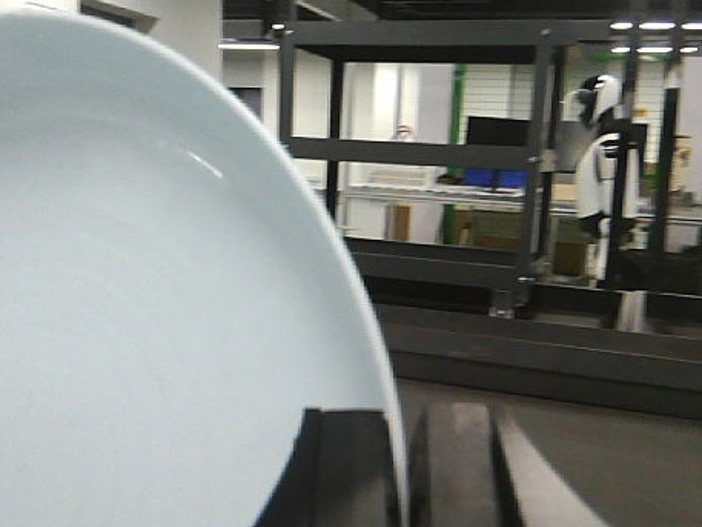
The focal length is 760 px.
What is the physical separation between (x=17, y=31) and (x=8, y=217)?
3.9 cm

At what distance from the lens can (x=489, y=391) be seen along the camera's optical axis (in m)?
1.079

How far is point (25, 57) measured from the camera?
16.0cm

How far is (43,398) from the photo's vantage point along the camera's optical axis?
0.537 ft

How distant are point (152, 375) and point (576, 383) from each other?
3.187ft

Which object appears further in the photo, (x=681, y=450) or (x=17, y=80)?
(x=681, y=450)

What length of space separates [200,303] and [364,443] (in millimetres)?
65

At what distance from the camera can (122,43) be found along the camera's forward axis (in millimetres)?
147

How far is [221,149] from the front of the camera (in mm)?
144

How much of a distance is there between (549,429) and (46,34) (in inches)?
36.22

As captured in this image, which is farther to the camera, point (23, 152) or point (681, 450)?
point (681, 450)

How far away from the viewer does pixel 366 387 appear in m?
0.135

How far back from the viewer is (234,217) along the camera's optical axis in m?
0.149

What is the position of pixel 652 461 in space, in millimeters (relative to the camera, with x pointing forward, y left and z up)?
(893, -358, -236)

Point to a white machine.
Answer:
(598, 116)

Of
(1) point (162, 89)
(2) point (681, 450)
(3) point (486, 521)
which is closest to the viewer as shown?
(3) point (486, 521)

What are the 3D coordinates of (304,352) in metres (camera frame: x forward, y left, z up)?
(0.144, 0.009, -0.017)

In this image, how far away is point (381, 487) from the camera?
0.089 metres
